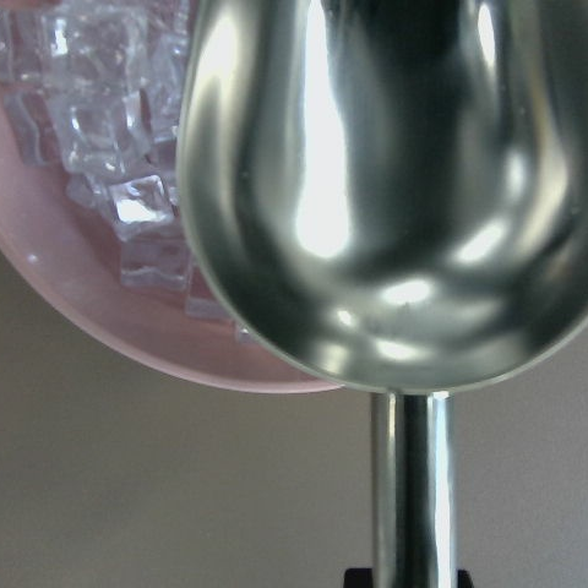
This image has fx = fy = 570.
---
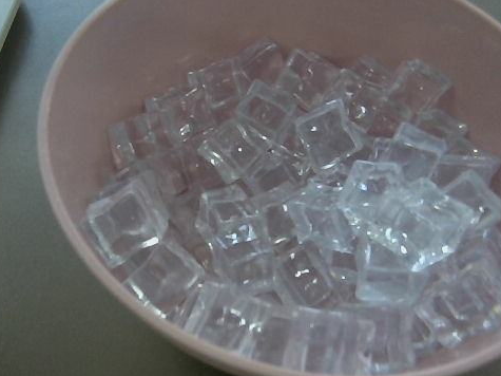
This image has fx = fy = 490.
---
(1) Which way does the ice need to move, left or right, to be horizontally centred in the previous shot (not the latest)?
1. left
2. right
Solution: 2. right
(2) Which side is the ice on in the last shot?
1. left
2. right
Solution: 2. right
